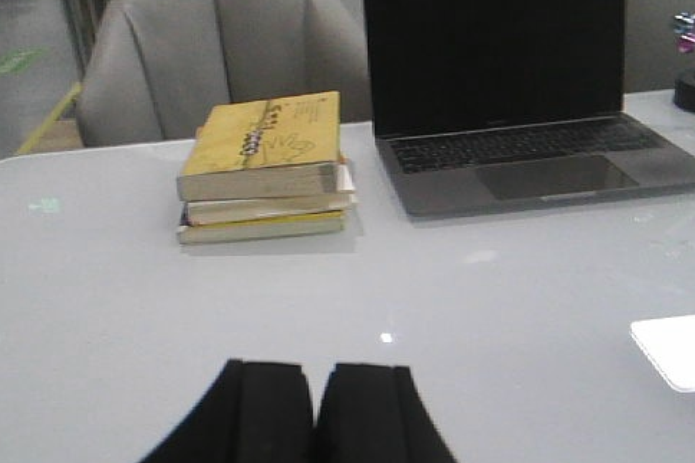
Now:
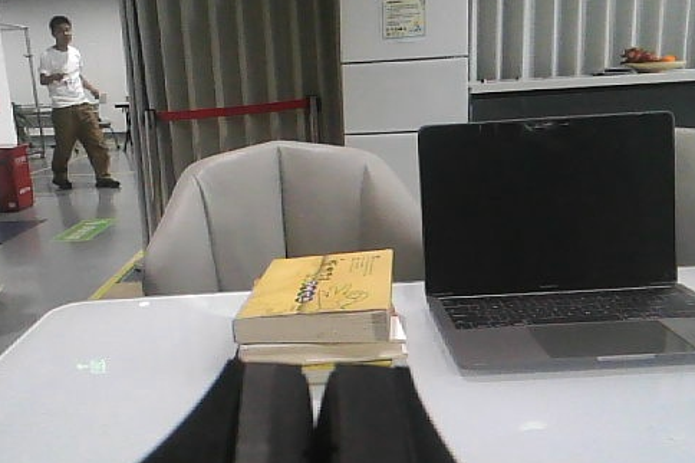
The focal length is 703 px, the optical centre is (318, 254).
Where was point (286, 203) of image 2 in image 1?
[225, 36]
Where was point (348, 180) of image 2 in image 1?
[289, 8]
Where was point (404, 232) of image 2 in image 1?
[350, 65]
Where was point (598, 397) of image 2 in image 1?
[539, 237]
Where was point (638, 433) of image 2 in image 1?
[575, 272]
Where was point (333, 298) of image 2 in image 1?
[279, 149]
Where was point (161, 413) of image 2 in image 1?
[112, 276]
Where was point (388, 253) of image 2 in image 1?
[333, 96]
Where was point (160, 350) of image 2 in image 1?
[104, 207]
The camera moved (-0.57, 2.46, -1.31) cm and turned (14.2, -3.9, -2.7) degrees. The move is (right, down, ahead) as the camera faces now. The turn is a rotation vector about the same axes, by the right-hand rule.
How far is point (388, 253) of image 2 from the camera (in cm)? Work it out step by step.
In image 1: (333, 96)
Lens distortion: small
Without the rotation = (333, 96) rotated by (-14.2, 3.9, 2.7) degrees = (384, 275)
Disparity in y = 275 - 253 = 22 px
Pixels from centre = 275 - 254 = 21 px
Depth = (focal length × move down - pixels from centre × move ahead) / disparity = (703 × 2.46 - 21 × (-1.31)) / 22 = (1729.38 - (-27.51)) / 22 = 1756.89 / 22 = 79.9 cm
